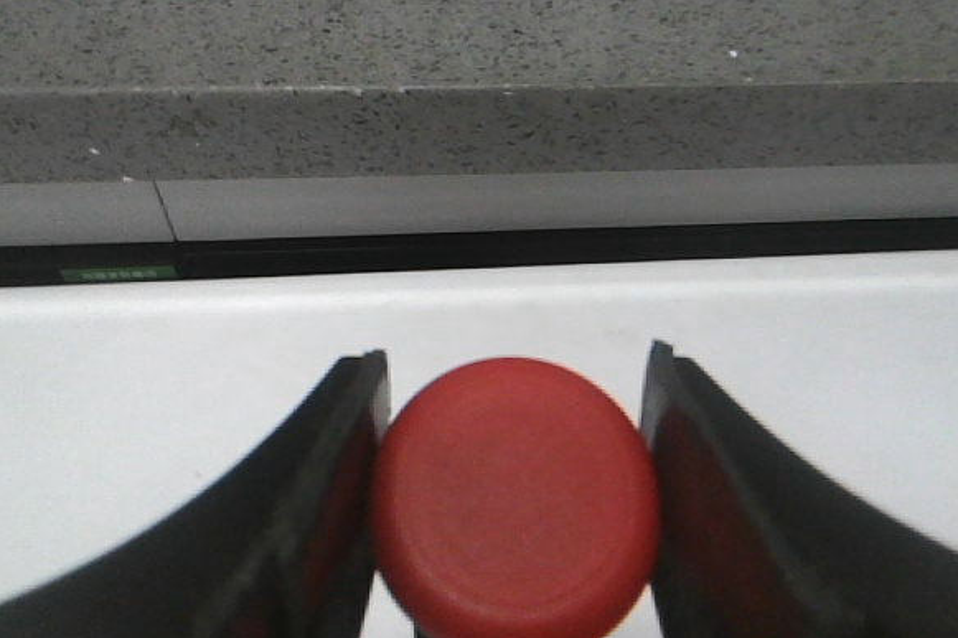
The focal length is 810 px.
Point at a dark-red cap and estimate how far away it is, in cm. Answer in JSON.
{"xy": [515, 516], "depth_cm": 9.3}
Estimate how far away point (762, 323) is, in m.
0.325
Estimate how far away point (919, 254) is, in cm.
35.3
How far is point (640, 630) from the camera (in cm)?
24.8
